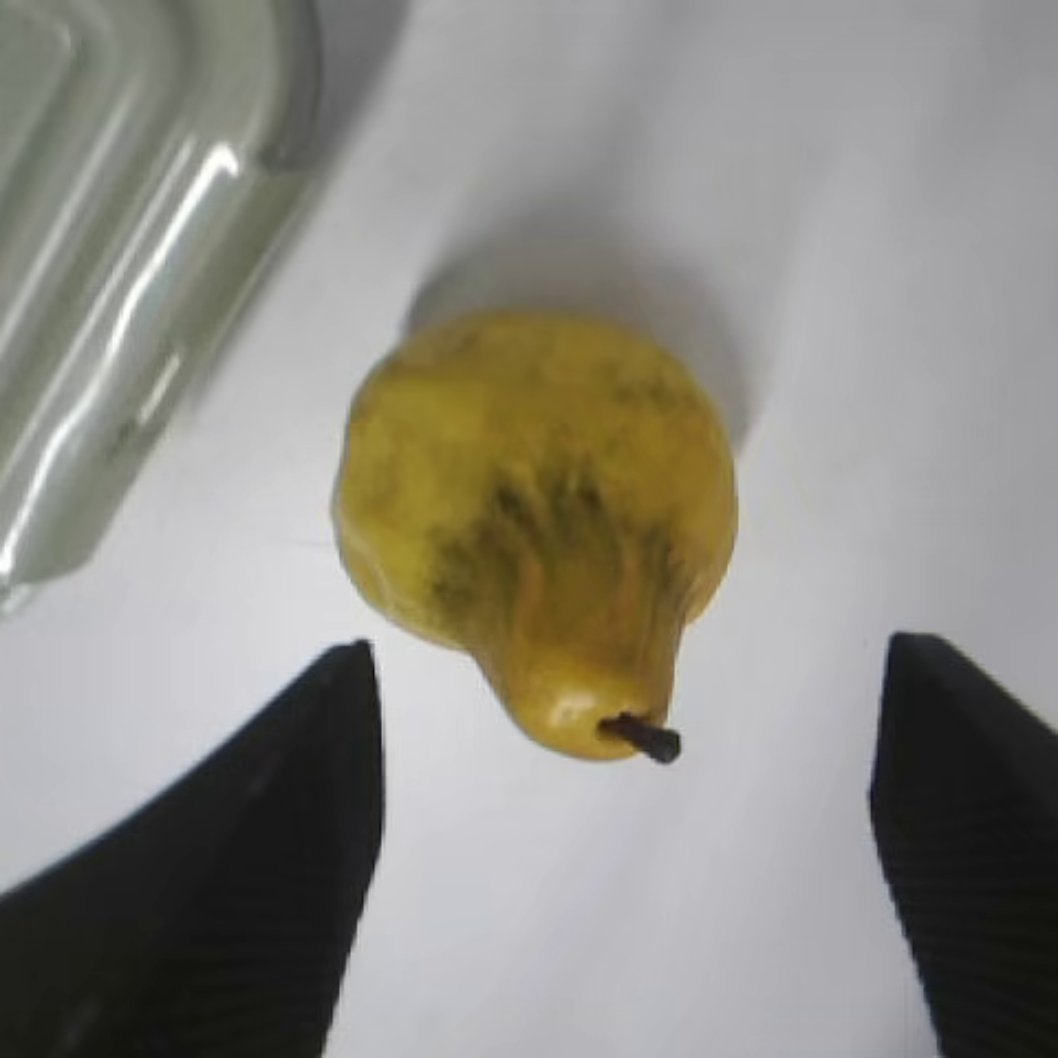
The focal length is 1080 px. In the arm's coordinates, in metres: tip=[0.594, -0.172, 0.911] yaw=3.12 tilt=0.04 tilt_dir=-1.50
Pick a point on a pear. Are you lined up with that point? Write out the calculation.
Pear: at (532, 516)
Going straight down, the gripper lands at: (621, 511)
Error right in the picture ≈ -0.014 m
Error up in the picture ≈ -0.001 m
Picture right, in the arm's axes = (cos(yaw), sin(yaw)) = (cos(3.12), sin(3.12)) = (-1.000, 0.022)
Picture up, in the arm's axes = (-sin(yaw), cos(yaw)) = (-0.022, -1.000)
Move = error right · picture right + error up · picture up = -0.014 · (-1.000, 0.022) + (-0.001) · (-0.022, -1.000) = (0.014, 0.001) m
Goal = tip + move = (0.594, -0.172) + (0.014, 0.001) = (0.608, -0.171) m
Length of the move = √(0.014² + 0.001²) = 0.014 m
Lined up (within 0.02 m)? 0.014 < 0.02, so yes
